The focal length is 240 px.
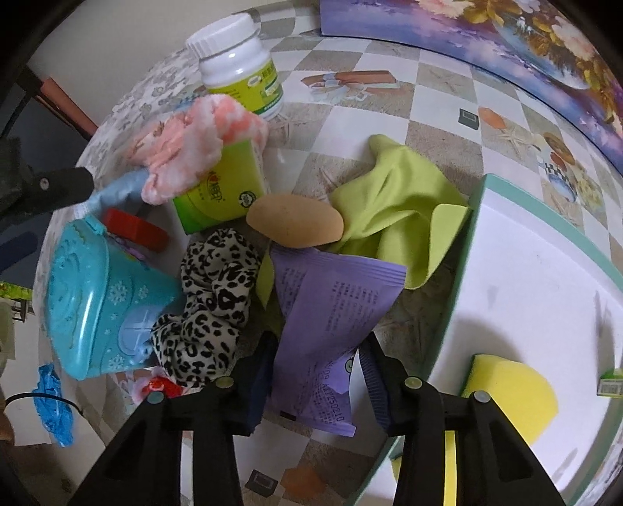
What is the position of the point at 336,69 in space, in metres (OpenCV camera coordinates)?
(0.022, -0.217, 0.185)

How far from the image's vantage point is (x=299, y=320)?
102 millimetres

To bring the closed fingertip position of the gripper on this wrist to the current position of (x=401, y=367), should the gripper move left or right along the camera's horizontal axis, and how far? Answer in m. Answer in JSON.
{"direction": "right", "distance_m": 0.033}

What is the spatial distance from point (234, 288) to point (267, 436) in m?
0.10

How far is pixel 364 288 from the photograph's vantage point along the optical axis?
3.87 inches

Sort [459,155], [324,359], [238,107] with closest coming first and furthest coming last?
[324,359]
[238,107]
[459,155]

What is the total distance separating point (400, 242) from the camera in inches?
4.96

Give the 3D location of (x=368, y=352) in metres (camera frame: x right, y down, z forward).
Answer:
(0.023, 0.034, 0.098)

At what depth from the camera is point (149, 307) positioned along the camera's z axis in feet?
0.37

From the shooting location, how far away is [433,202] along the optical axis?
0.13m

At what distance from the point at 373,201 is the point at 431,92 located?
16.0 cm

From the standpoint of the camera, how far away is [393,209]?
0.13 metres

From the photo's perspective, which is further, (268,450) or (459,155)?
(459,155)

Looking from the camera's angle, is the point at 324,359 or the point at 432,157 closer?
the point at 324,359

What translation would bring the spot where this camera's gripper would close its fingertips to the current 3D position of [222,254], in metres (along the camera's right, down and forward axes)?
(-0.055, -0.048, 0.001)

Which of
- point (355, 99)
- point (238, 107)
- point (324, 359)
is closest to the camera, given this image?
point (324, 359)

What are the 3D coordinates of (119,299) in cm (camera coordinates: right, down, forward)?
(-9.7, 1.2, 8.9)

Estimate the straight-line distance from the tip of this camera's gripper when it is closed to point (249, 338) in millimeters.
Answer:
44

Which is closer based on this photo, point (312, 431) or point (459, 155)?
point (312, 431)

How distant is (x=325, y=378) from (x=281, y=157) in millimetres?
154

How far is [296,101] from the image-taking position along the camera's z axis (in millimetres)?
180

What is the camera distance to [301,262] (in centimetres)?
10.9

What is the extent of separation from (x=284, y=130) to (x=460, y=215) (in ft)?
0.49

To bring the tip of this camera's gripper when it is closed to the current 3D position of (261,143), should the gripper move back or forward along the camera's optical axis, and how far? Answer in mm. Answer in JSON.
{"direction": "forward", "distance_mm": 21}

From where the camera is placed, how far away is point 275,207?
124 mm

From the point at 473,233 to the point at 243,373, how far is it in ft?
0.41

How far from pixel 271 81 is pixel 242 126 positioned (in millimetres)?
59
